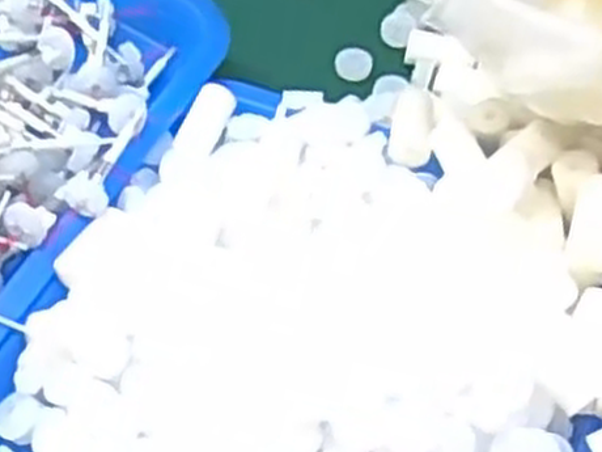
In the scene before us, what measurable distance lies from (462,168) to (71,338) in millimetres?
198

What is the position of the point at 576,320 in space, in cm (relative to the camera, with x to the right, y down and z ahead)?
(11.7, 4.0, 43.0)

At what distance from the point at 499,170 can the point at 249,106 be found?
0.131m

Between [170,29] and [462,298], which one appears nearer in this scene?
[462,298]

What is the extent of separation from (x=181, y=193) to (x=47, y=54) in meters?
0.108

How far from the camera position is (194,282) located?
444 mm

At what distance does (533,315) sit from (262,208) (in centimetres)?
13.5

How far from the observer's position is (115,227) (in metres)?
0.456

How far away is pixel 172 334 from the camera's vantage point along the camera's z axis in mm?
423

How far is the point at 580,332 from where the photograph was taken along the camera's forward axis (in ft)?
1.376

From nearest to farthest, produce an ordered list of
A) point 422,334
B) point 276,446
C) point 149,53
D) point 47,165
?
point 276,446 < point 422,334 < point 47,165 < point 149,53

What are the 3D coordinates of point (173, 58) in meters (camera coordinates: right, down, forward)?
(-0.070, -0.090, 0.553)

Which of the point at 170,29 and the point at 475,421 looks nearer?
the point at 475,421

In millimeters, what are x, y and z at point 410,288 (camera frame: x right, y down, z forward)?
(48, 28, 445)

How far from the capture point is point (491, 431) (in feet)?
1.256

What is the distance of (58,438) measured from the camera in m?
0.399

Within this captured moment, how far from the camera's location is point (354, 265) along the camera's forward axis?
45.6 cm

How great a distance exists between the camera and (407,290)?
44.5 cm

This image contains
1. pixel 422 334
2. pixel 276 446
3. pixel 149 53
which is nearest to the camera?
pixel 276 446

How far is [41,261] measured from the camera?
1.452 feet

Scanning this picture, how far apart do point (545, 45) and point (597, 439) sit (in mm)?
157

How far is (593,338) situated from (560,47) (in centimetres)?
11.7

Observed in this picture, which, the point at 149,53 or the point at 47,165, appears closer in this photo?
the point at 47,165
